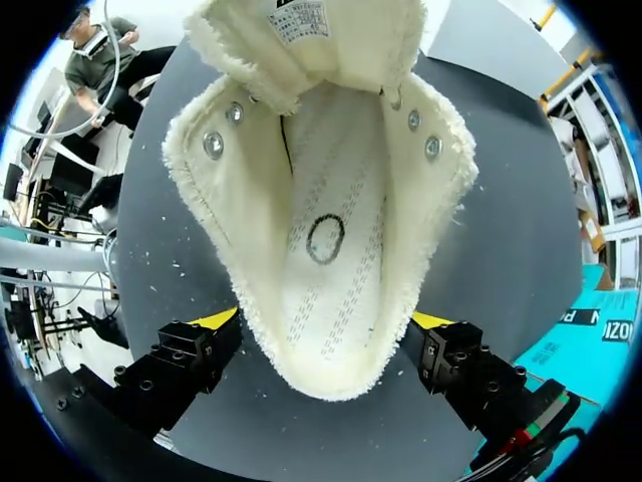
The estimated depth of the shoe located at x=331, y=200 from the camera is 14.1 cm.
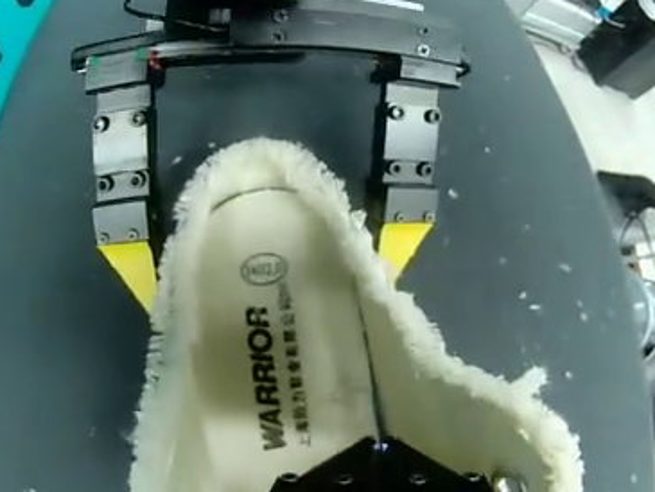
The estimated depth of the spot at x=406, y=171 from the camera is 13.2 cm.
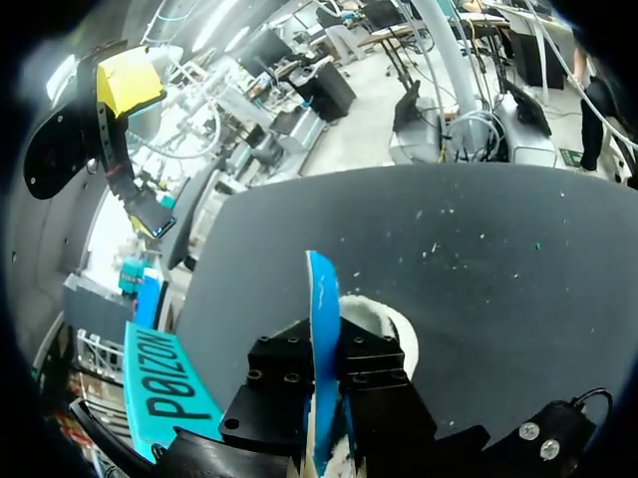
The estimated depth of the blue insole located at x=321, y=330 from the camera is 9.1 cm.
